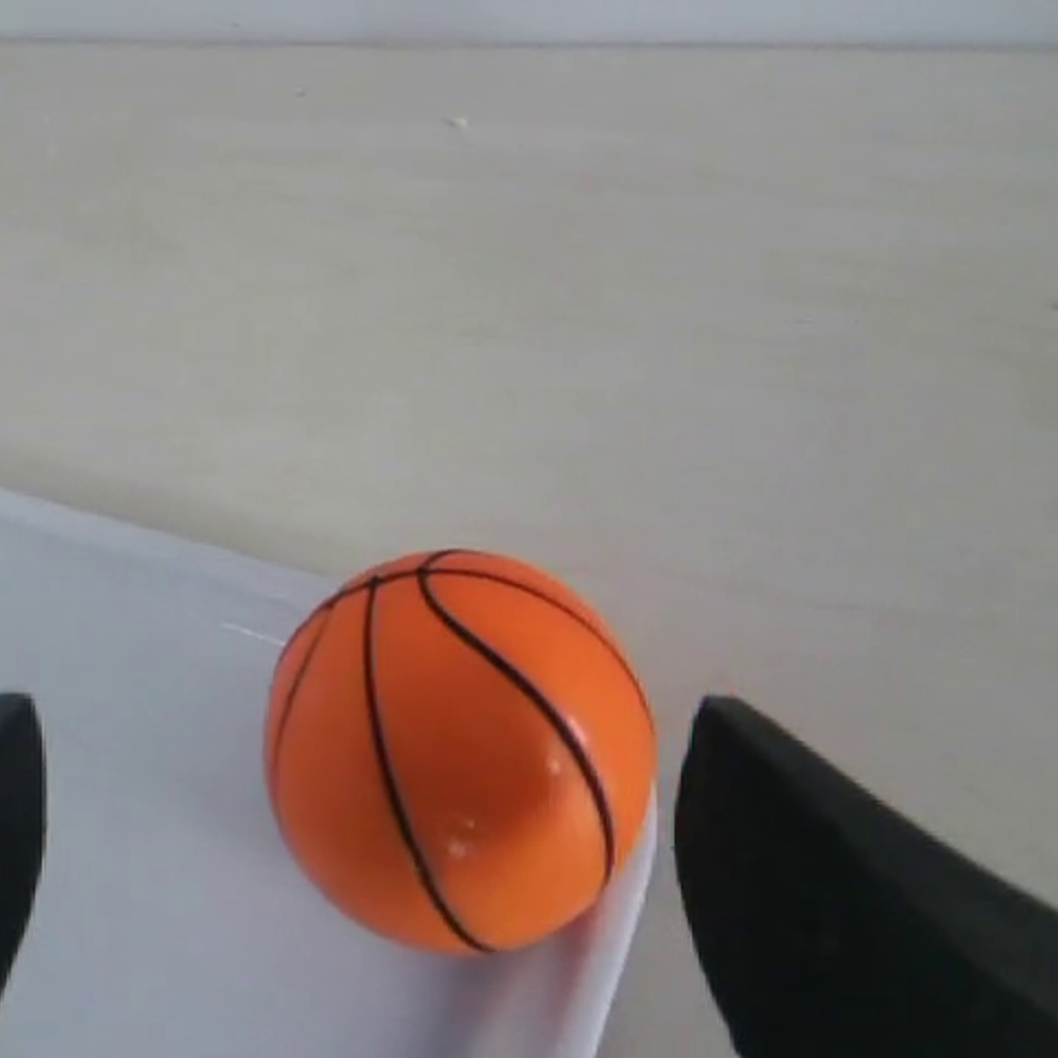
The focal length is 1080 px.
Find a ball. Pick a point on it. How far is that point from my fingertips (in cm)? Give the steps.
Where the fingertips would meet: pixel (368, 774), depth ≈ 12.0 cm
Ball: pixel (461, 737), depth ≈ 13.1 cm
Ahead = object depth - fingertip depth = 13.1 - 12.0 = 1.1 cm
Right of the fingertips ≈ 1.1 cm
Down from the fingertips ≈ -0.1 cm
Straight-line distance = √(ahead² + right² + down²) = √(1.1² + 1.1² + (-0.1)²) = 1.6 cm
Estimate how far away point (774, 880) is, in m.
0.10
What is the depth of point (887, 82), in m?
0.28
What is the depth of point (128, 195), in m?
0.35
